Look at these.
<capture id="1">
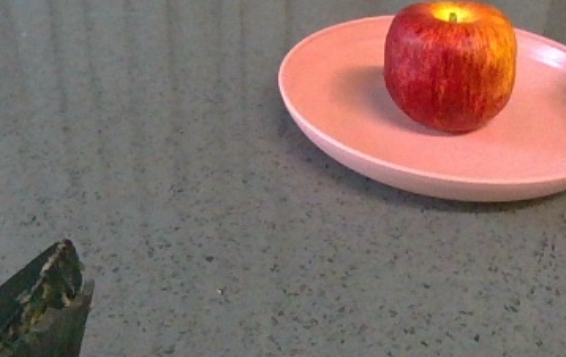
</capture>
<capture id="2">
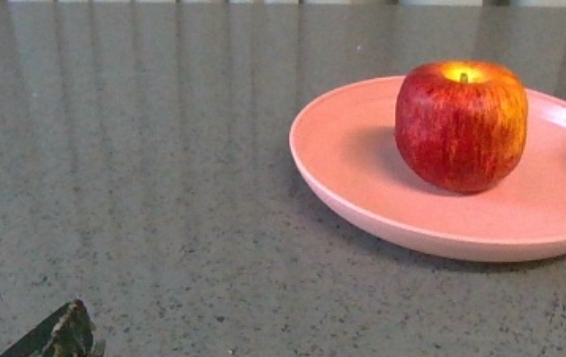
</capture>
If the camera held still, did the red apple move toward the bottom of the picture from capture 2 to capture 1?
no
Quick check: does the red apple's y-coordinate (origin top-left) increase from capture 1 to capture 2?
yes
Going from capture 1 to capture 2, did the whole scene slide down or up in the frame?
down
